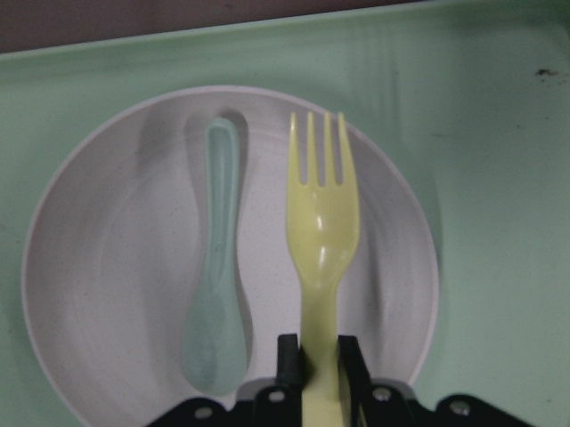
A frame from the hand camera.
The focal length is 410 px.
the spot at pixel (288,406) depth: 10.9 cm
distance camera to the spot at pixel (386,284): 22.4 cm
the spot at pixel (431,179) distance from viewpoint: 21.7 cm
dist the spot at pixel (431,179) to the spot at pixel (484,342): 9.8 cm
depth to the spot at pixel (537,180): 21.8 cm
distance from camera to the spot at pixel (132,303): 22.3 cm
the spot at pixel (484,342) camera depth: 23.2 cm
